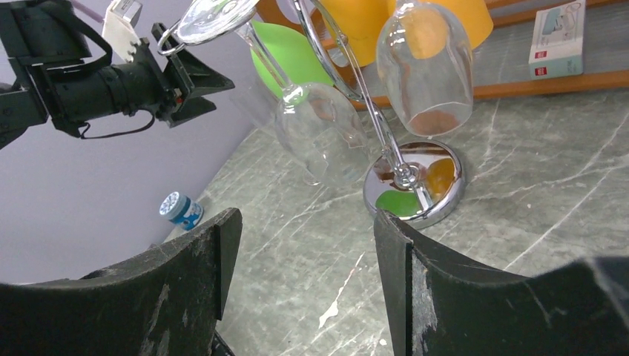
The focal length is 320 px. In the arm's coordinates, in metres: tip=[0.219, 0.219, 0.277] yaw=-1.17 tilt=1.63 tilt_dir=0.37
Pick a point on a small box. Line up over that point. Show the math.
Small box: pixel (555, 57)
Going straight down, the gripper lands: below the picture
Error right in the picture ≈ 0.223 m
Error up in the picture ≈ 0.295 m
Picture right, in the arm's axes = (cos(yaw), sin(yaw)) = (cos(-1.17), sin(-1.17)) = (0.390, -0.921)
Picture up, in the arm's axes = (-sin(yaw), cos(yaw)) = (0.921, 0.390)
Move = error right * picture right + error up * picture up = 0.223 * (0.390, -0.921) + 0.295 * (0.921, 0.390) = (0.359, -0.090) m
Goal = tip + move = (0.219, 0.219) + (0.359, -0.090) = (0.578, 0.129) m
Length of the move = sqrt(0.359^2 + (-0.090)^2) = 0.370 m
Already lined up (within 0.02 m)? 0.370 >= 0.02, so no
